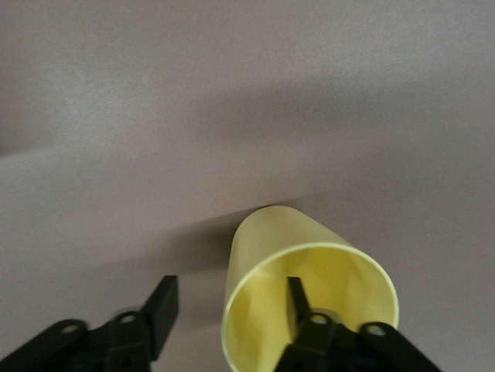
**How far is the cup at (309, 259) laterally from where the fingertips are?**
5.1 cm to the right

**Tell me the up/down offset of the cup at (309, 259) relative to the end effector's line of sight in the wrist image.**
1.2 cm up

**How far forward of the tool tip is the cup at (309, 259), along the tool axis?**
4.0 cm

